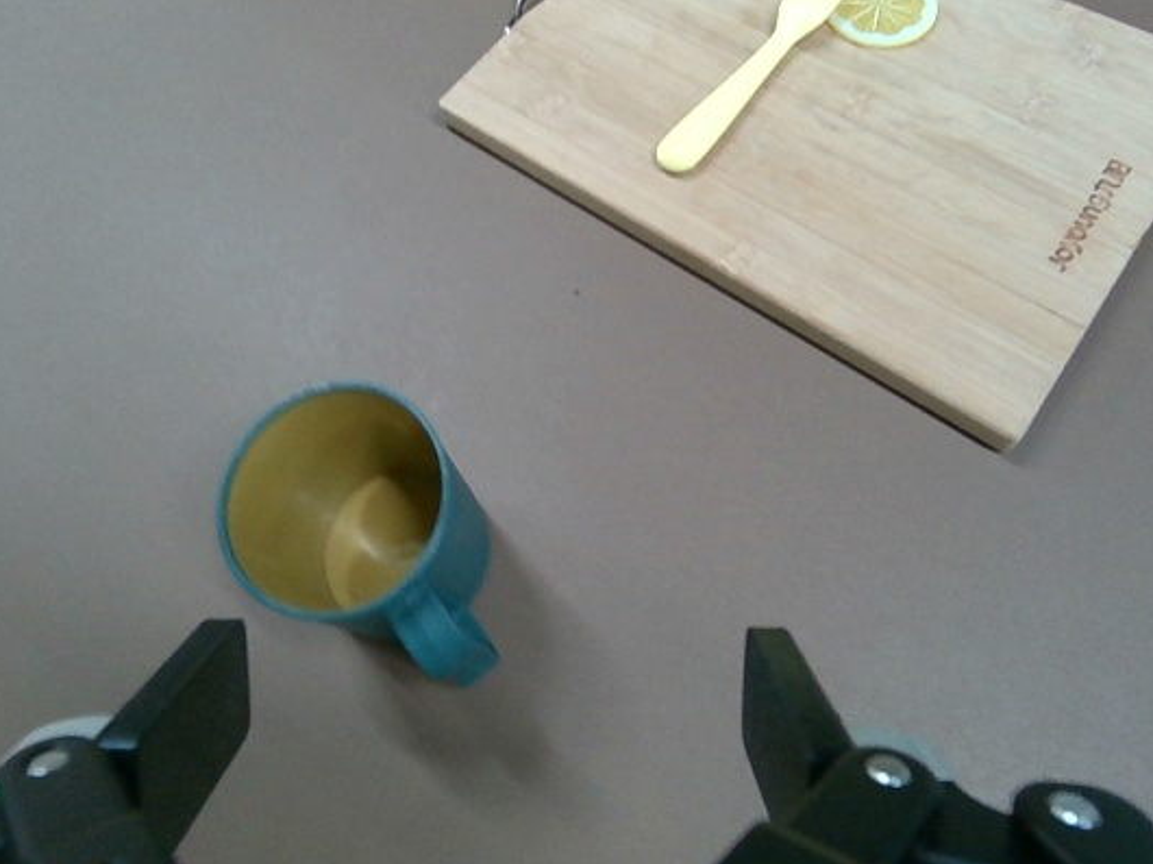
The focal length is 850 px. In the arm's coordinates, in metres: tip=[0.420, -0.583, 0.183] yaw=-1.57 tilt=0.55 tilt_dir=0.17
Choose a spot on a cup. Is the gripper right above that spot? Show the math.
Cup: at (353, 523)
Where the gripper would land: (577, 715)
Gap right in the image ≈ -0.098 m
Gap up in the image ≈ 0.081 m
Image right, in the arm's axes = (cos(yaw), sin(yaw)) = (cos(-1.57), sin(-1.57)) = (0.001, -1.000)
Image up, in the arm's axes = (-sin(yaw), cos(yaw)) = (1.000, 0.001)
Move = gap right * image right + gap up * image up = -0.098 * (0.001, -1.000) + 0.081 * (1.000, 0.001) = (0.081, 0.098) m
Target = tip + move = (0.420, -0.583) + (0.081, 0.098) = (0.501, -0.485) m
Distance to move = sqrt(0.081^2 + 0.098^2) = 0.127 m
Lined up (within 0.02 m)? 0.127 >= 0.02, so no
